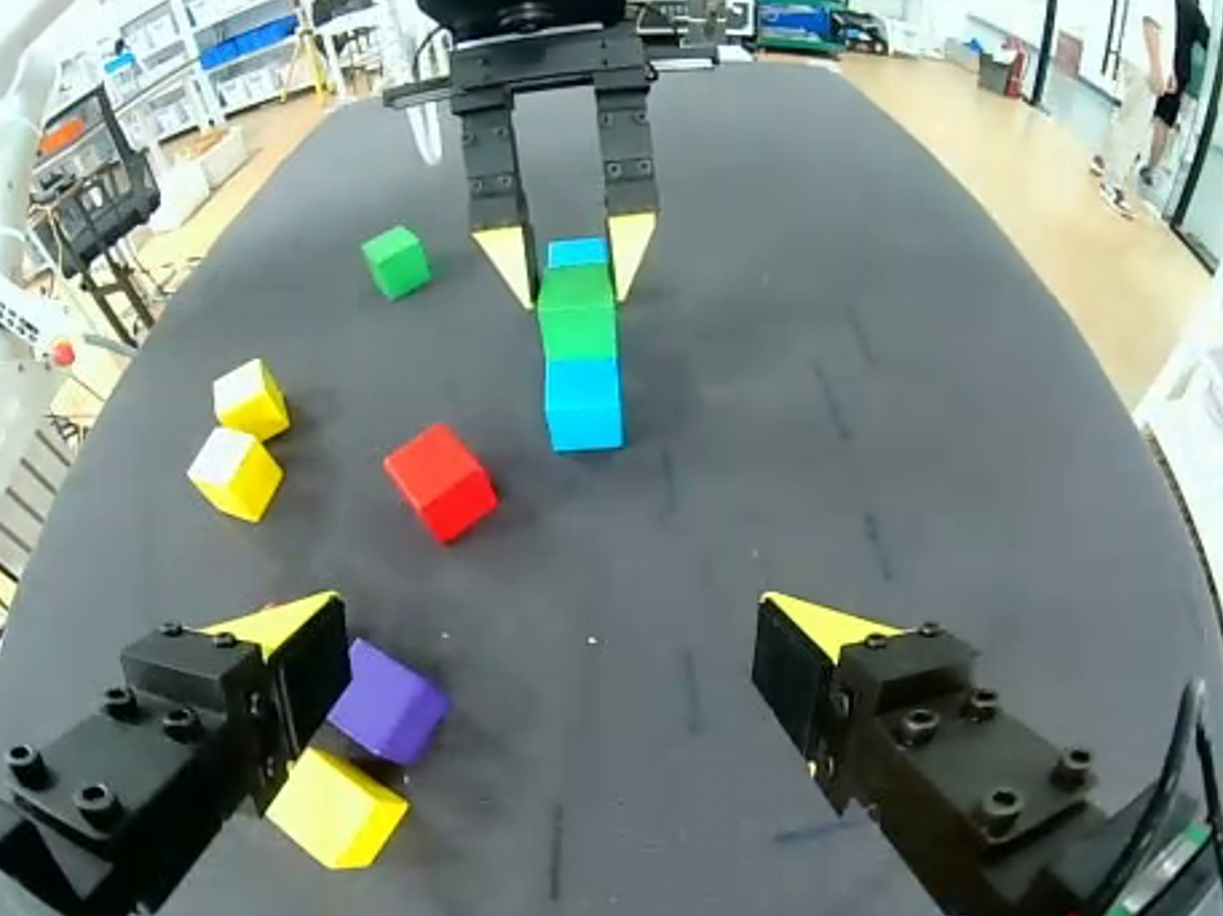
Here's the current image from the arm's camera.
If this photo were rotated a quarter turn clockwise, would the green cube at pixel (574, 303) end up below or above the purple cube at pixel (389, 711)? below
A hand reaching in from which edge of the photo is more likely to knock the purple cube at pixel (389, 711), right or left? left
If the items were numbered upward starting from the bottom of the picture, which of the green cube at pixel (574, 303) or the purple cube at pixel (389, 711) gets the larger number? the green cube
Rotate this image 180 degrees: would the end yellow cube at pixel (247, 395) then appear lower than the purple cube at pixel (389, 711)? yes
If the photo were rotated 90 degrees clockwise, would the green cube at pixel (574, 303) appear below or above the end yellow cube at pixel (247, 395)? below
